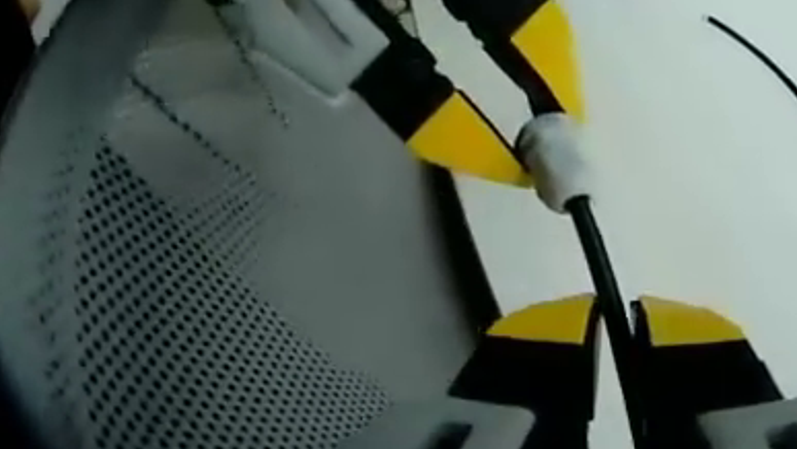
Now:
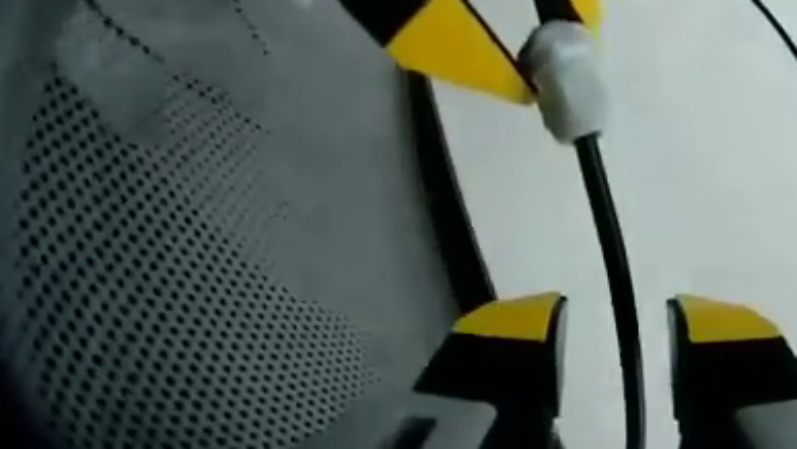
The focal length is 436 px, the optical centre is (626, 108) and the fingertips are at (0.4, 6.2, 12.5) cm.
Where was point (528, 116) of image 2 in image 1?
[524, 192]
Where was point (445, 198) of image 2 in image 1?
[460, 242]
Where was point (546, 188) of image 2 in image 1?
[552, 231]
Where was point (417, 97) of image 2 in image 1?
[433, 166]
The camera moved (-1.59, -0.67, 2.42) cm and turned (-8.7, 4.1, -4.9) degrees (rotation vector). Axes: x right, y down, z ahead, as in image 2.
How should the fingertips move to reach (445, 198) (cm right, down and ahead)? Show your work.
Same point in image 1: (460, 242)
Lens distortion: too large to triangulate
Estimated depth ≈ 23.7 cm
Right of the camera ≈ -10.6 cm
Down from the camera ≈ 5.3 cm
Offset = (right, down, depth) - fingertips = (-10.6, 5.3, 23.7) - (0.4, 6.2, 12.5) = (-11.0, -0.9, 11.2) cm
Between the fingers? no
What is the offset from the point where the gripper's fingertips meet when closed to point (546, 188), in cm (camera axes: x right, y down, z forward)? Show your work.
Same point in image 1: (552, 231)
Lens distortion: too large to triangulate
Estimated depth ≈ 26.1 cm
Right of the camera ≈ -4.9 cm
Down from the camera ≈ 4.9 cm
Offset = (right, down, depth) - fingertips = (-4.9, 4.9, 26.1) - (0.4, 6.2, 12.5) = (-5.3, -1.3, 13.6) cm
Between the fingers? no
